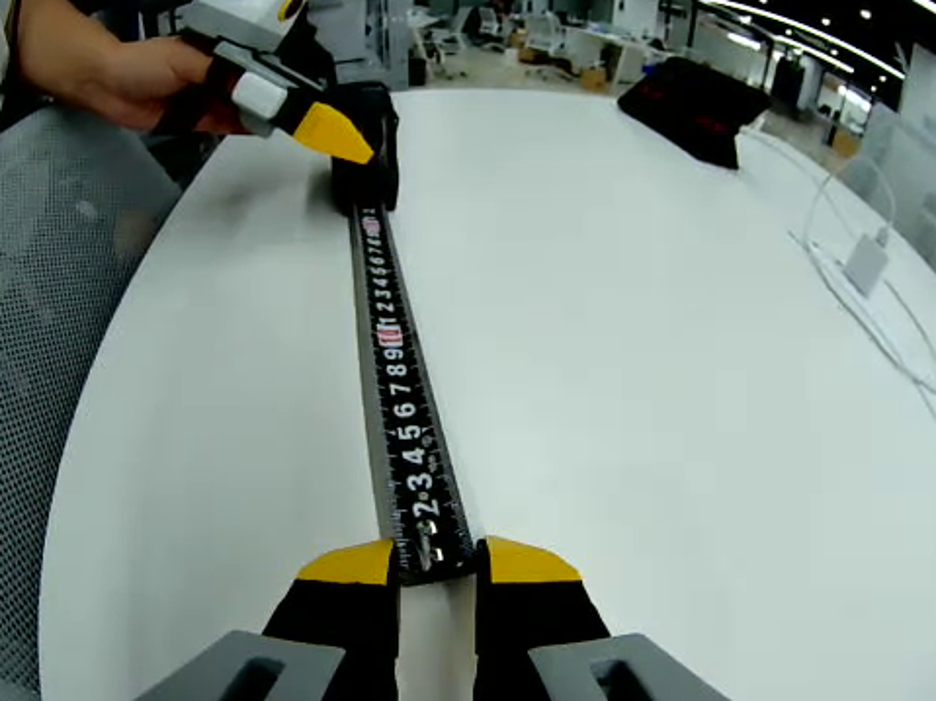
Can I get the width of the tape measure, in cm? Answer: 2.6 centimeters, roughly.
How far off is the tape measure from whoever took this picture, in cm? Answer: I'd say 12.9 centimeters.
